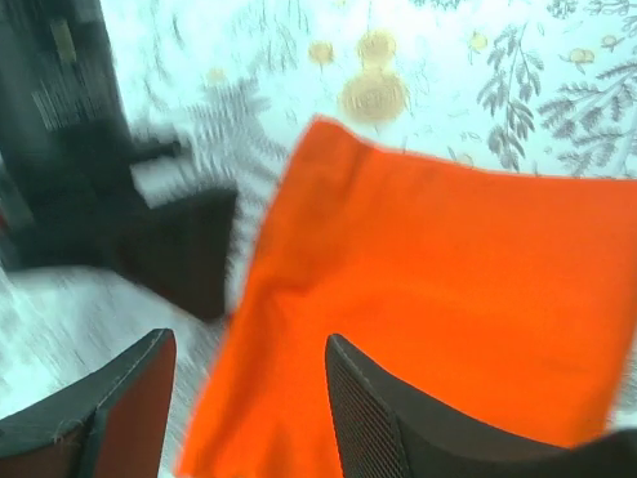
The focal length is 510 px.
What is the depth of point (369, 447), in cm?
9.2
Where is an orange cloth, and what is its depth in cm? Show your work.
Location: (494, 289)
Endpoints: (246, 284), (609, 407)
Apparent span = sqrt((609 - 246)^2 + (407 - 284)^2) = 383 px
True span ≈ 18.9 cm
Distance = focal length * true span / apparent span = 510 * 18.9 / 383 = 25.2 cm
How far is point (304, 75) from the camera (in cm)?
36.4
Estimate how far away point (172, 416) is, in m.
0.32
